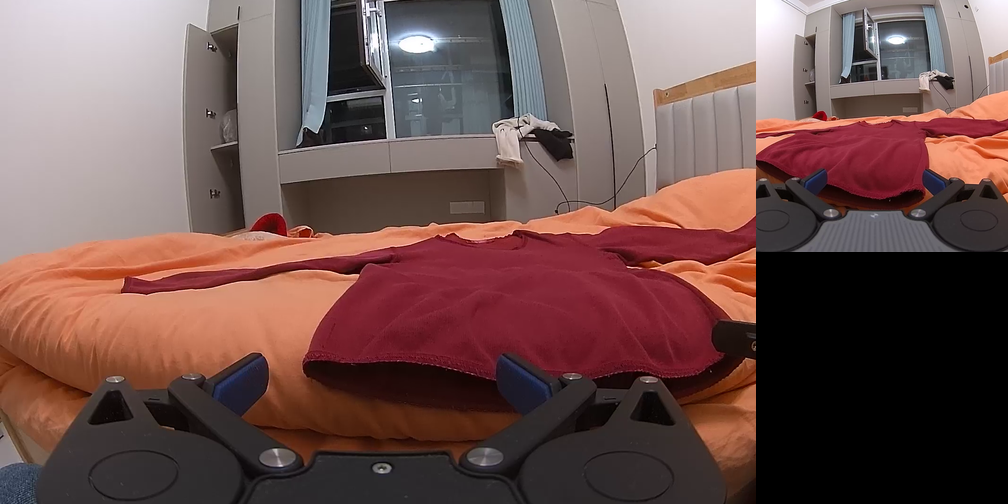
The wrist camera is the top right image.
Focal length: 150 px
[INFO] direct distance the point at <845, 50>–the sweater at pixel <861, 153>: 272.8 cm
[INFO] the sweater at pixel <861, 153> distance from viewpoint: 29.0 cm
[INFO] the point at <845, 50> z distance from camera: 248.5 cm
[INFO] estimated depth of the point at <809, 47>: 232.1 cm
